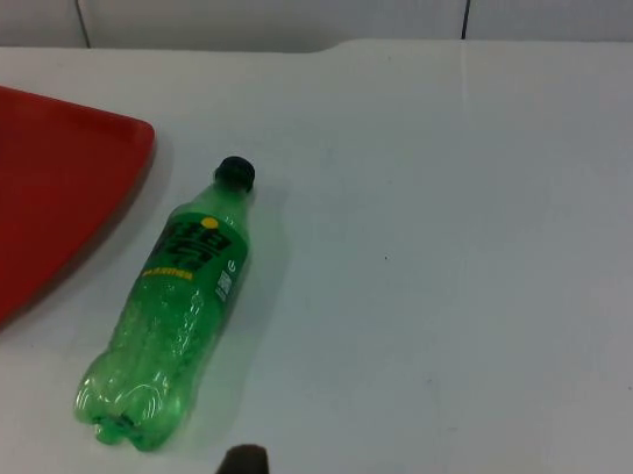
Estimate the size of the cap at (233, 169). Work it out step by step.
True span ≈ 2.7 cm
Endpoints: (220, 164), (254, 178)
Span in the image = √((254 − 220)² + (178 − 164)²) = 37 px
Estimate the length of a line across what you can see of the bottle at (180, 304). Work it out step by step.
True span ≈ 6.1 cm
Endpoints: (136, 281), (220, 326)
Span in the image = √((220 − 136)² + (326 − 281)²) = 95 px
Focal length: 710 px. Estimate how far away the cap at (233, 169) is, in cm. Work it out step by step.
Distance from the camera = focal length × true span / span in the image = 710 × 2.7 / 37 = 51.8 cm
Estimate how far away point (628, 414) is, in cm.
43.6
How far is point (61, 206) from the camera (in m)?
0.575
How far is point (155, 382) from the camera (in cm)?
41.1
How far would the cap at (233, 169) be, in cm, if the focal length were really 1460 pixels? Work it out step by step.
Distance from the camera = focal length × true span / span in the image = 1460 × 2.7 / 37 = 106.5 cm
